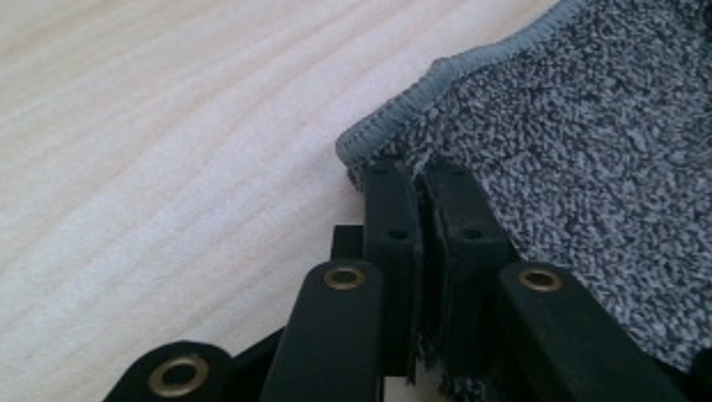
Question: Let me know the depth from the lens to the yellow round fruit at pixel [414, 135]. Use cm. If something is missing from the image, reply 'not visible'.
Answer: not visible

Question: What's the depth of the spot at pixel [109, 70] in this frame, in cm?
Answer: 13.8 cm

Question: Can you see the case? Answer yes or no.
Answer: no

